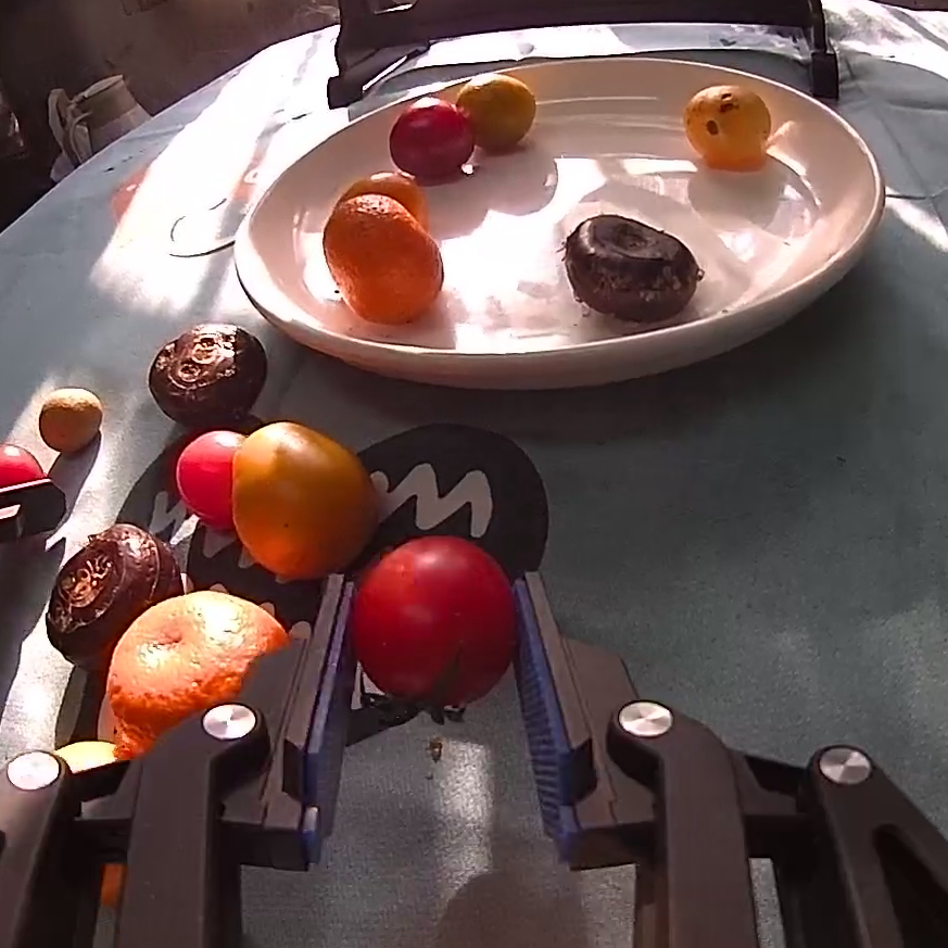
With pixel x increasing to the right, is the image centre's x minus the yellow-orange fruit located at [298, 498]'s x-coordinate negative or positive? Positive
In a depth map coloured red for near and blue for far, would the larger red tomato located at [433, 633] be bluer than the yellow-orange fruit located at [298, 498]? No
